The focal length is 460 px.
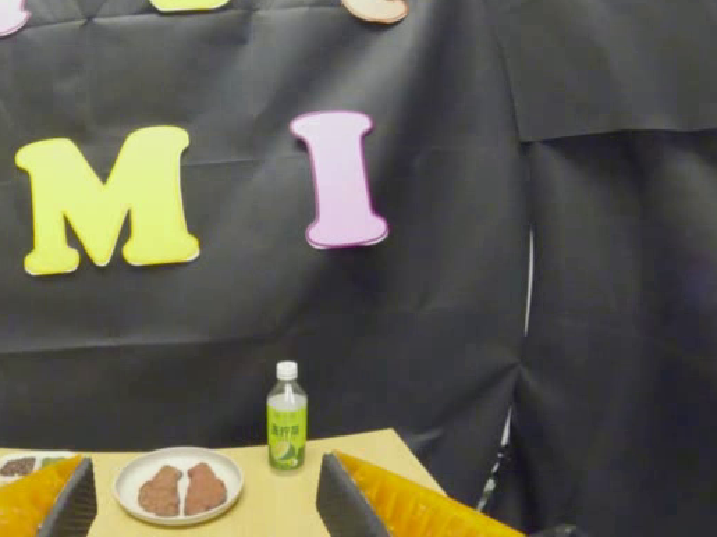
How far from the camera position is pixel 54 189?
699mm

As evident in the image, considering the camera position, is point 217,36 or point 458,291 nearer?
point 217,36

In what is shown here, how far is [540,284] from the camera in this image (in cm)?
98.7

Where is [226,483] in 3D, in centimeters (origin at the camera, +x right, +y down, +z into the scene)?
(-17.8, 37.6, 58.7)

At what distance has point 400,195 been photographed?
932mm

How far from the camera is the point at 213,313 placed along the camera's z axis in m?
0.81

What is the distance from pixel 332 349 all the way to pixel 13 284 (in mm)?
668

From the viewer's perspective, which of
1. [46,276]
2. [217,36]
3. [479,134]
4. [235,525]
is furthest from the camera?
[479,134]

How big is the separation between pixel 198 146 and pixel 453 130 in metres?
0.57

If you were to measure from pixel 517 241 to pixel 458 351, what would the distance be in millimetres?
316

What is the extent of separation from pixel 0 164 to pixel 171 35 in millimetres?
474

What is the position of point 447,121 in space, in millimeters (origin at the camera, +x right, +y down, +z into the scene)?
(228, -371, 962)

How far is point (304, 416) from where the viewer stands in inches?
25.29

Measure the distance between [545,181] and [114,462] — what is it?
3.585 feet

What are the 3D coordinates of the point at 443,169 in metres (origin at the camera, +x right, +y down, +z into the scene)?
(0.201, -0.244, 0.960)

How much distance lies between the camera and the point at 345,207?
89.3 centimetres

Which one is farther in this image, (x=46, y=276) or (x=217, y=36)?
(x=217, y=36)

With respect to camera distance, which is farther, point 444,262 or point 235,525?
point 444,262

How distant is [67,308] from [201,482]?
0.46 meters

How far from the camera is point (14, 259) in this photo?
25.98 inches

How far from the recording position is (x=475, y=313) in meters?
1.00

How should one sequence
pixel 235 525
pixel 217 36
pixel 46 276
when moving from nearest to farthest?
pixel 235 525 < pixel 46 276 < pixel 217 36

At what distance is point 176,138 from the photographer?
789 mm
